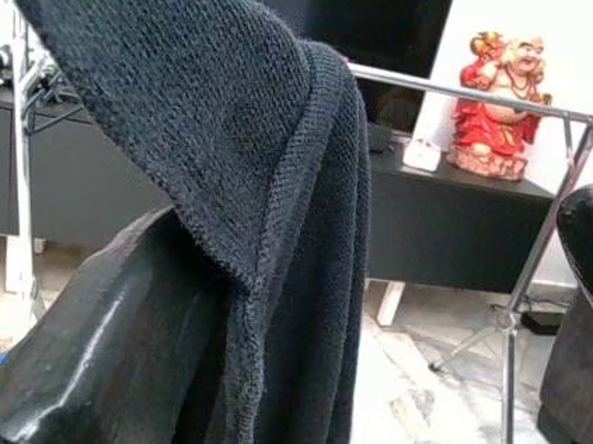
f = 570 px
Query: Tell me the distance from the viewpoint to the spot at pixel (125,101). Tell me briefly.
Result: It's 0.062 m away.
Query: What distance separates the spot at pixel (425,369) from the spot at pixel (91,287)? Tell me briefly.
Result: I get 1.507 m.
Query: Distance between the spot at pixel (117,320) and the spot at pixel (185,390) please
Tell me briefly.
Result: That's roughly 0.015 m.
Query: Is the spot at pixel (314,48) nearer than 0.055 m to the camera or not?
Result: nope
